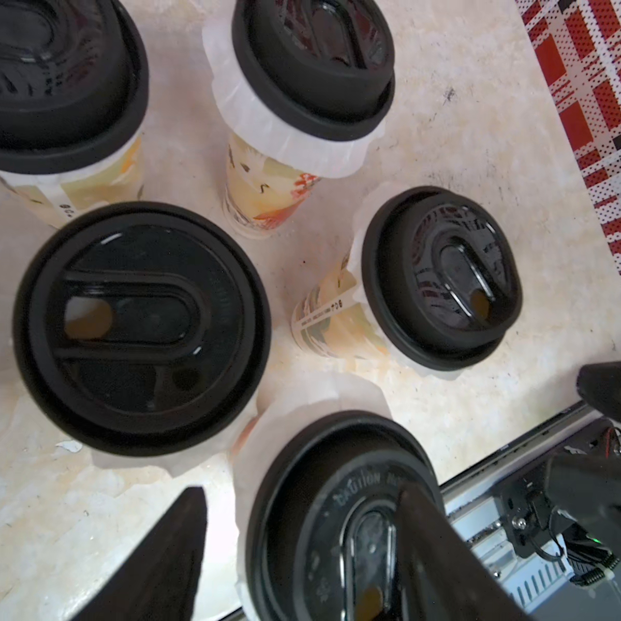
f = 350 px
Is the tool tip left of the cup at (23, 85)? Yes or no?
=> No.
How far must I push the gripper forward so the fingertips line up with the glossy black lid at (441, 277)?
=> 3.5 in.
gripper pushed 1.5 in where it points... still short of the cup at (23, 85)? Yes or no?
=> Yes.
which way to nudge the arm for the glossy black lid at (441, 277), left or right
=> Right.
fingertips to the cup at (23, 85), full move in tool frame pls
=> Left 3.8 in, then up 3.8 in, then forward 3.1 in.
